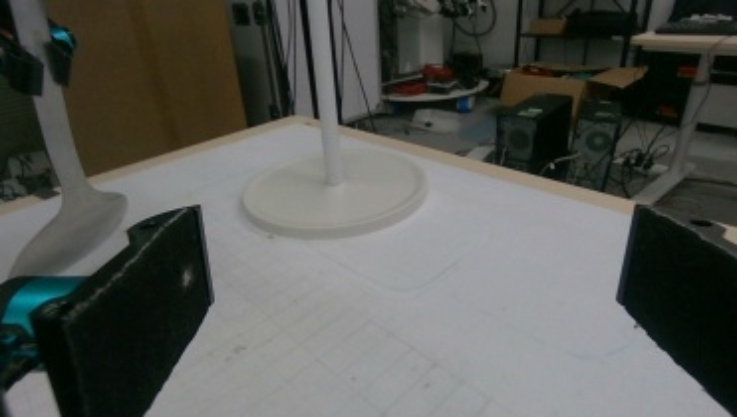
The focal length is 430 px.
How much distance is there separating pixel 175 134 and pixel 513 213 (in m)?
1.842

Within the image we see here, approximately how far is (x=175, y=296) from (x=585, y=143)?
176.0cm

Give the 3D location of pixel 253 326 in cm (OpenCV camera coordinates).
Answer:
(-8.2, 8.4, 30.9)

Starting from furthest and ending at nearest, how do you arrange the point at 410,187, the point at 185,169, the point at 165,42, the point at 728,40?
the point at 165,42 → the point at 728,40 → the point at 185,169 → the point at 410,187

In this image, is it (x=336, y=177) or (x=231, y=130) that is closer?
(x=336, y=177)

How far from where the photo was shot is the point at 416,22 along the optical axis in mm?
3076

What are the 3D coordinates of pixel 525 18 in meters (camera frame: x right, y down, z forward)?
(1.133, -1.371, 3.092)

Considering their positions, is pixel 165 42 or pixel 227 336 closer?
pixel 227 336

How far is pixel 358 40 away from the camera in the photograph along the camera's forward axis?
2586 mm

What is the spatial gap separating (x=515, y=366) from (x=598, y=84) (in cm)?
236.0

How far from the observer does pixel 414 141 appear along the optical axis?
255.1cm

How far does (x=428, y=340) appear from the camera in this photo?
28.6 cm

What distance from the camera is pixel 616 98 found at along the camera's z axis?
7.185 feet

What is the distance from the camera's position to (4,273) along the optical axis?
393 mm

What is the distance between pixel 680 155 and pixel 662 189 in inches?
7.40

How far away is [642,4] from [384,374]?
119.39 inches

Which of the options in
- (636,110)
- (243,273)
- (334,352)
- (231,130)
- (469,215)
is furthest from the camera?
(636,110)

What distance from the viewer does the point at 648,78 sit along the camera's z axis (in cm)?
239.8

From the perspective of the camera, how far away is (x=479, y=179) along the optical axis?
0.497 meters

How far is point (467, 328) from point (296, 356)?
0.115 m

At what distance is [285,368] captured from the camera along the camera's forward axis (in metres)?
0.273

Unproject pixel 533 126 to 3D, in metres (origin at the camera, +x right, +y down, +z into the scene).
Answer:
(0.609, -0.305, 1.590)

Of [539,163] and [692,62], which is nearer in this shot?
[539,163]
